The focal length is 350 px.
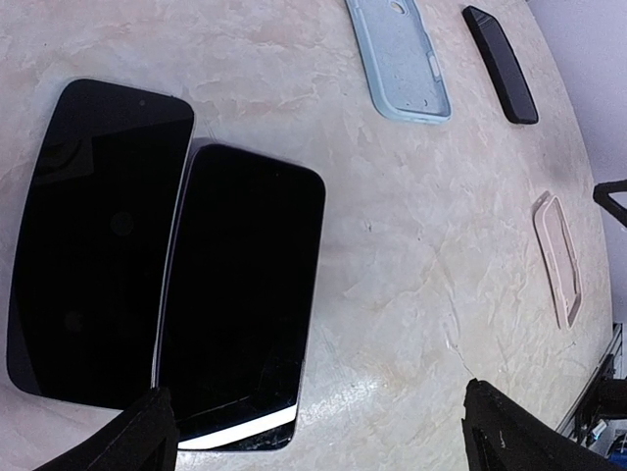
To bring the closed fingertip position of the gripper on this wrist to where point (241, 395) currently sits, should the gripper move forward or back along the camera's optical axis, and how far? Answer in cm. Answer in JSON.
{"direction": "forward", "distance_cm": 5.5}

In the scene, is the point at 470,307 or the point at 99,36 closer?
the point at 99,36

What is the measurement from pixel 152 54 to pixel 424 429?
29.0 centimetres

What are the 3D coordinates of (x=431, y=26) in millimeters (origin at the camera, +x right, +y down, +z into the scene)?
(114, -204, 281)

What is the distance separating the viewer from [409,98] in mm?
238

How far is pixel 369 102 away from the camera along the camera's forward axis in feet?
0.73

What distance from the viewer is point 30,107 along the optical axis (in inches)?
4.77

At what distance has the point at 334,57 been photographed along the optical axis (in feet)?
0.70

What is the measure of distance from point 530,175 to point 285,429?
1.132 feet

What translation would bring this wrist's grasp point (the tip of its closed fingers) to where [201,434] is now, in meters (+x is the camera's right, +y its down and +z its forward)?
(-0.054, 0.042, 0.044)

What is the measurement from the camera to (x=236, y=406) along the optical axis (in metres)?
0.15

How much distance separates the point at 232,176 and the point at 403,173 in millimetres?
120

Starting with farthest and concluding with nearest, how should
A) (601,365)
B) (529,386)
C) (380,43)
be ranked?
1. (601,365)
2. (529,386)
3. (380,43)

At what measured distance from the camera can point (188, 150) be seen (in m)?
0.15

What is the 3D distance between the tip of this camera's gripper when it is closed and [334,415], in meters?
0.10

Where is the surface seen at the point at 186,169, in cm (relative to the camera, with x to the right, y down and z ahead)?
(-5.9, -3.1, 15.1)

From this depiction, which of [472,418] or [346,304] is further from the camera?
[346,304]

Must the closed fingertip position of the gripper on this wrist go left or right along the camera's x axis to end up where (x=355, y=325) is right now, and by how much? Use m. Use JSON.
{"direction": "right", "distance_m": 0.022}

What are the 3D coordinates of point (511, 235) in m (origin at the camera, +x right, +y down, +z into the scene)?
(0.184, -0.001, 0.287)

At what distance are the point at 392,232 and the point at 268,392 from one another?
0.12 m

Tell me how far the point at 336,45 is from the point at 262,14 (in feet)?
0.18

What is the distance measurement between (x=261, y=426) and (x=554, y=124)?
20.38 inches

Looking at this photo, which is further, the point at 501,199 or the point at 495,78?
the point at 495,78

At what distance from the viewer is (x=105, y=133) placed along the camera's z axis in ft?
0.43

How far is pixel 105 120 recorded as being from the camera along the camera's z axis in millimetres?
132

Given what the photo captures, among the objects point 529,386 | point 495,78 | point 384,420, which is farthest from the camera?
point 495,78

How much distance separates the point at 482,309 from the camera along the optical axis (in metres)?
0.25
